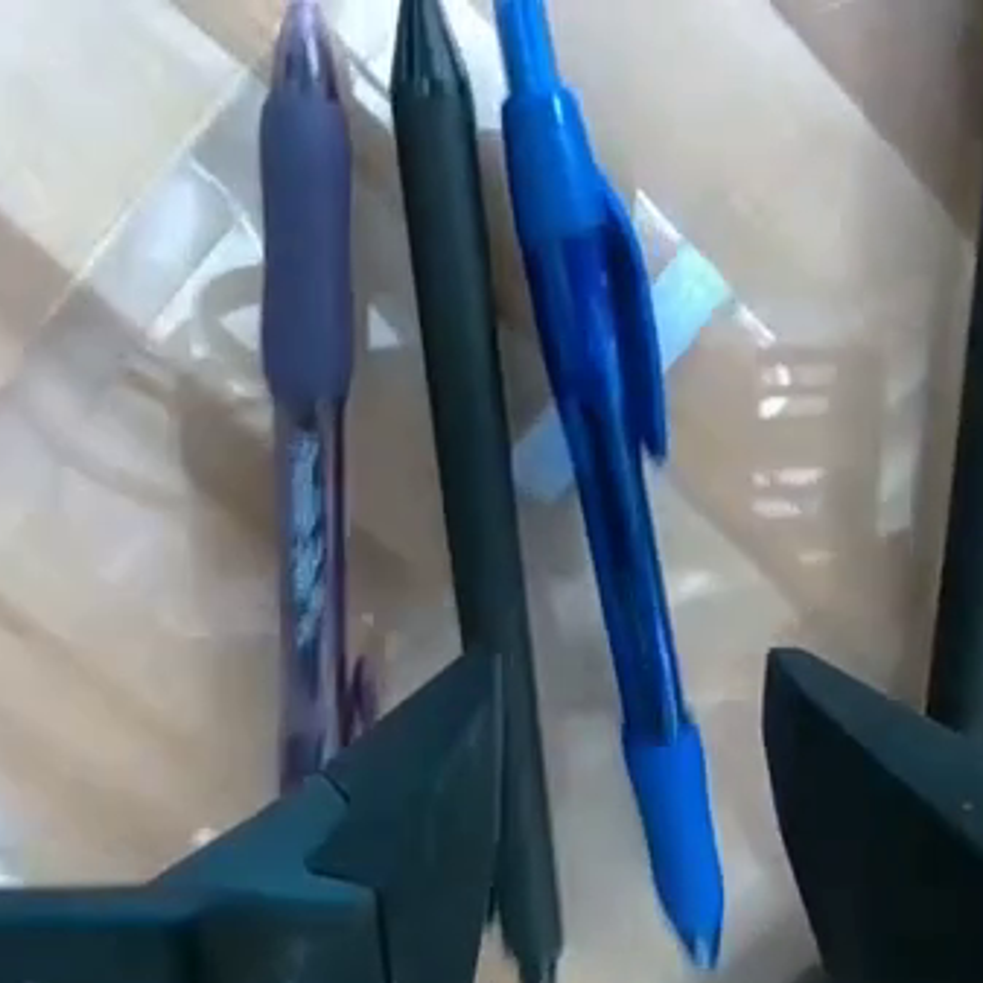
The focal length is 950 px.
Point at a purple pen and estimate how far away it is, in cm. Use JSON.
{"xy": [304, 380], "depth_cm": 12.2}
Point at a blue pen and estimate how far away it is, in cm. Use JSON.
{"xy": [596, 380], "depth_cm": 12.4}
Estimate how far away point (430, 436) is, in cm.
13.4
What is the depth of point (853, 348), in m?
0.134
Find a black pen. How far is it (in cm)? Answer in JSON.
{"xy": [459, 438], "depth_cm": 12.4}
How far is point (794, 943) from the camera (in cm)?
16.3
